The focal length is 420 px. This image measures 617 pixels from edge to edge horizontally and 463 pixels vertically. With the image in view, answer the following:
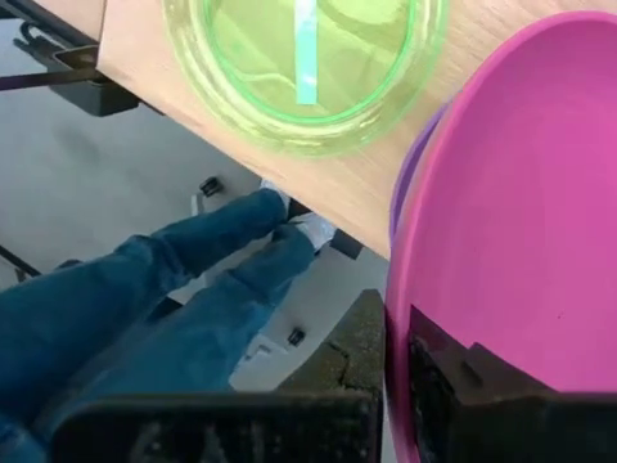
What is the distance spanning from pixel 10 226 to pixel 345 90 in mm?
1928

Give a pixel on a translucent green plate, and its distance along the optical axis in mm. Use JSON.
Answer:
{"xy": [307, 58], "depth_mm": 240}

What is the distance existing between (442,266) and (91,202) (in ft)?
5.134

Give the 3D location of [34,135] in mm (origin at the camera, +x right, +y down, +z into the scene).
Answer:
(-902, -316, 1444)

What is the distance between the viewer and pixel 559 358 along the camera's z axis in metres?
0.138

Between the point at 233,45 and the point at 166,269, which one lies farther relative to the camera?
the point at 166,269

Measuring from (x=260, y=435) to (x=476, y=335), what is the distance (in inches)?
4.10

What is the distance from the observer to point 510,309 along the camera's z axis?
13.0 centimetres

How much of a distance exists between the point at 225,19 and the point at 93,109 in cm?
12.9

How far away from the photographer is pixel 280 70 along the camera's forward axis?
250 mm

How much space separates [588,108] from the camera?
13.8 cm

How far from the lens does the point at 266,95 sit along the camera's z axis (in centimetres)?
26.1

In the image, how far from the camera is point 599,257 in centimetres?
14.6

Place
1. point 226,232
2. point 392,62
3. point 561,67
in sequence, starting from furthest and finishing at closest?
point 226,232 → point 392,62 → point 561,67

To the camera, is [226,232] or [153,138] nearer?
[226,232]

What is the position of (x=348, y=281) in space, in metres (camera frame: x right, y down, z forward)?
(0.117, 0.140, 1.174)

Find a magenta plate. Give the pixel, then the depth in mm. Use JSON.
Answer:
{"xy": [559, 232], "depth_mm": 139}

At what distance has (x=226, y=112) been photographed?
27.7 centimetres

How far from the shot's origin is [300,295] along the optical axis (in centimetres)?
126.2
